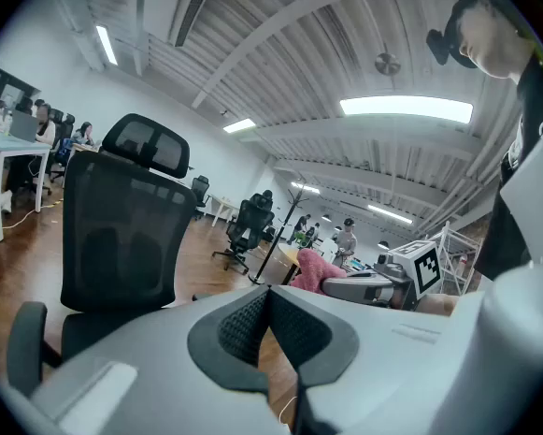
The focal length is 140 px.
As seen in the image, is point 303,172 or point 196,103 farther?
point 303,172

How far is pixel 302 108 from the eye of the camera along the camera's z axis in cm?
211.3

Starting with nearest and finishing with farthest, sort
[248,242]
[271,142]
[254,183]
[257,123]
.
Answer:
[248,242] < [257,123] < [271,142] < [254,183]

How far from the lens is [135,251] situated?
1.201ft

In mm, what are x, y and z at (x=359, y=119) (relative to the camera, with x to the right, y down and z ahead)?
(1315, -1461, 1674)

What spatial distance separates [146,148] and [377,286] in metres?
0.729

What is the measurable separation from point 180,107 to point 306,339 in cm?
443.7

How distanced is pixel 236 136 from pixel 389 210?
4.887 metres

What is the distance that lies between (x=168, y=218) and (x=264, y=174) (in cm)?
448.2

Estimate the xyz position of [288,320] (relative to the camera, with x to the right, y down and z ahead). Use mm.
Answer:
(11, 68, 81)

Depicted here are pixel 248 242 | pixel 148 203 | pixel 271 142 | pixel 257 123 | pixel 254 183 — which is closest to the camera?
pixel 148 203

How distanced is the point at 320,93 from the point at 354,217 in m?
4.017

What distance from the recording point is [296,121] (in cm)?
256.1

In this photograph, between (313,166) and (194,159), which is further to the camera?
(313,166)

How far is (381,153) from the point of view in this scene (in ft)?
7.247

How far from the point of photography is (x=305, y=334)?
6.7 cm

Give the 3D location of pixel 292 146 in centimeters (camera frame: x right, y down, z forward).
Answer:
(59.9, -196.0, 365.2)

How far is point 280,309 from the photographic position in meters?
0.088

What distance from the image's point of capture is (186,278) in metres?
1.368

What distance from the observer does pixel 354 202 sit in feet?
14.143

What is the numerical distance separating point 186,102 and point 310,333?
14.648ft

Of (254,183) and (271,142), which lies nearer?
(271,142)

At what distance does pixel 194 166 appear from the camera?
339.6 centimetres
